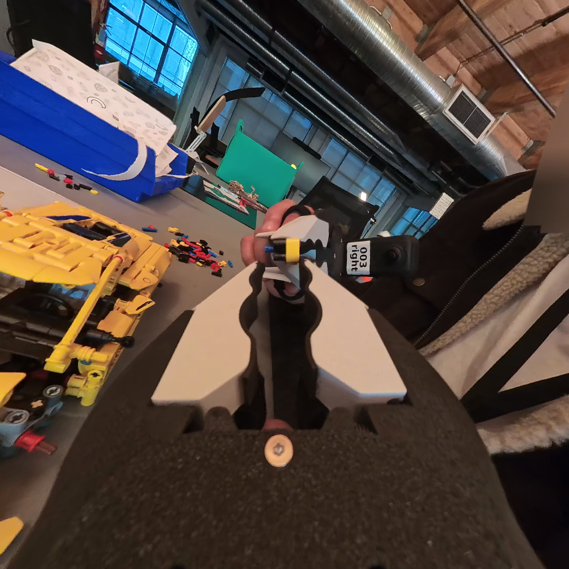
Looking at the spot at x=24, y=65 and the spot at x=281, y=421, what sits nearer the lens is the spot at x=281, y=421.
The distance between the lens and the spot at x=372, y=347 is 0.078 metres.
The depth at the spot at x=373, y=57 is 2.891 metres.
The depth at the spot at x=98, y=21 is 2.937 metres.
As the crow flies, the spot at x=373, y=57 to the spot at x=514, y=259 is 3.899 metres.
Looking through the camera, the spot at x=537, y=123 is about 3.306 metres away.
The distance from the camera to the spot at x=514, y=259 is 0.240 metres.
The distance of the spot at x=98, y=21 from the spot at x=281, y=421 is about 4.891 metres.
